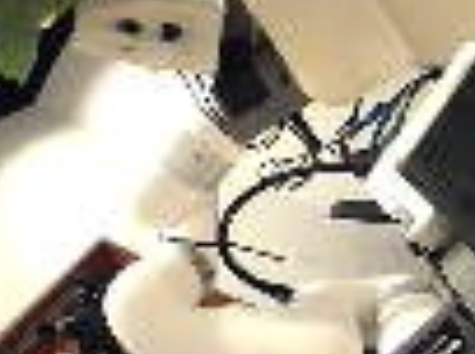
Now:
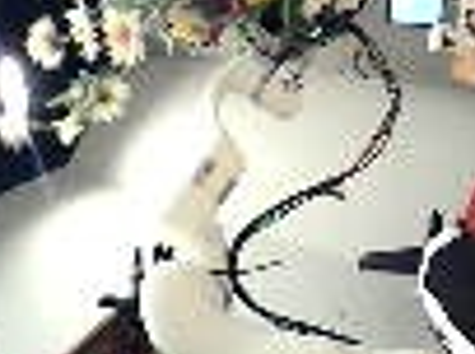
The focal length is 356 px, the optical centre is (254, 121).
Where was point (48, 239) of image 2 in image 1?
[14, 179]
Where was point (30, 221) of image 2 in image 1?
out of view
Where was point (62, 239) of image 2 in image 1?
[29, 181]
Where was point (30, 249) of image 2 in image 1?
out of view
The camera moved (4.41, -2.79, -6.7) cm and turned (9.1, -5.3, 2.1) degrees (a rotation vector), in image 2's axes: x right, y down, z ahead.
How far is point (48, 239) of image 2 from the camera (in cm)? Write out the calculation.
In image 1: (14, 179)
Lens distortion: too large to triangulate
Depth: about 253.4 cm
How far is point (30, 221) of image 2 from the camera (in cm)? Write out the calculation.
In image 1: out of view, so can't triangulate
Depth: about 273.8 cm
